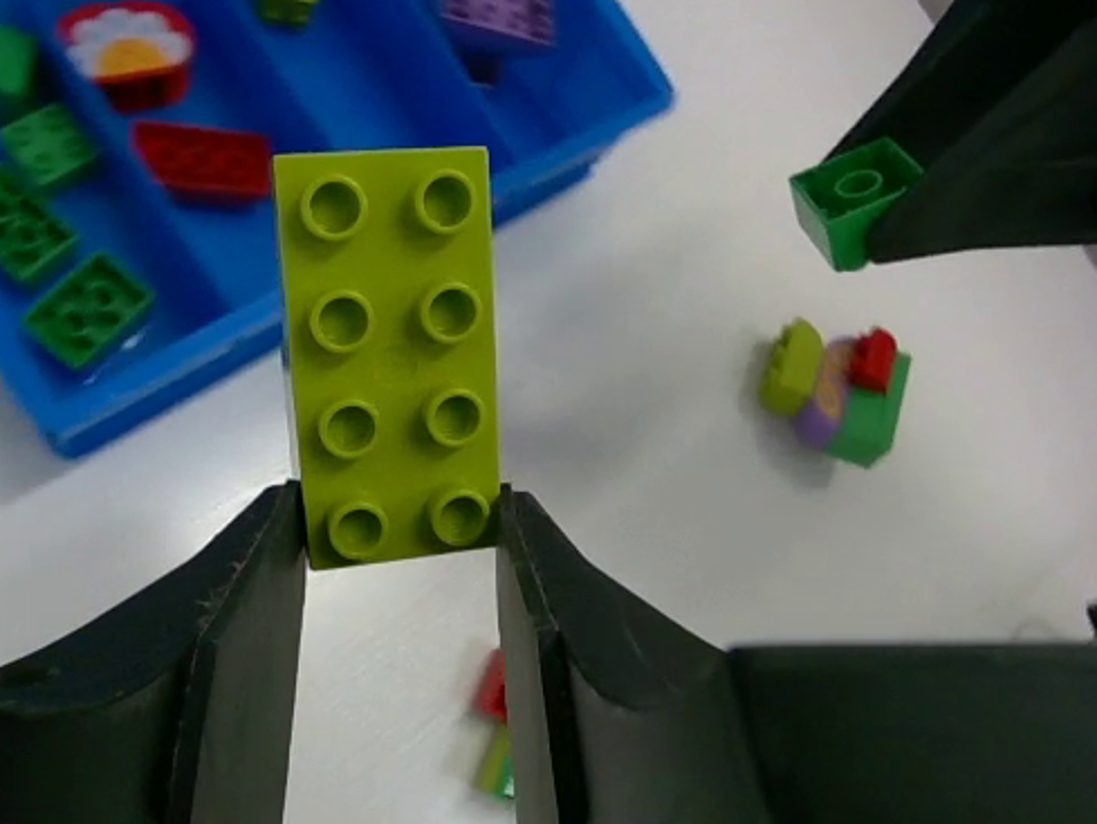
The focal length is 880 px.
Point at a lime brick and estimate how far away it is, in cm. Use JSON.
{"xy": [795, 362], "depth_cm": 50.0}
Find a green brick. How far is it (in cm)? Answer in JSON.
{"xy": [384, 230], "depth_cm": 13.0}
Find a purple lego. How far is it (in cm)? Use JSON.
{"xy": [494, 14], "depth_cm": 44.1}
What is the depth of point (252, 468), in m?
0.41
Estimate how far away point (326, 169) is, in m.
0.13
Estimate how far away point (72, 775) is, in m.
0.05
